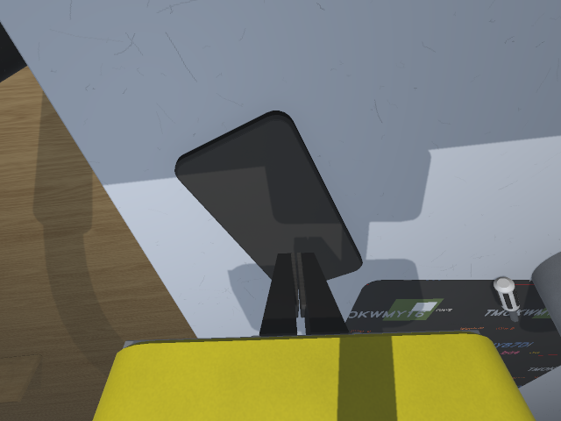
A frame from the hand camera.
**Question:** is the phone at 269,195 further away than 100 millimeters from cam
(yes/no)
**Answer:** yes

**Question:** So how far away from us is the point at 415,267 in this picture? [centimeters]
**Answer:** 25.8 centimeters

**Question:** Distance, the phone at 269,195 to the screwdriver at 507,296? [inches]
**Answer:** 9.4 inches

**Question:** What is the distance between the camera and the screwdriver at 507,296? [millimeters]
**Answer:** 268 millimeters

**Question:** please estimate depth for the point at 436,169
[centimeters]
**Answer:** 18.8 centimeters

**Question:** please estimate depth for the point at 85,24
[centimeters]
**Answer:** 12.5 centimeters

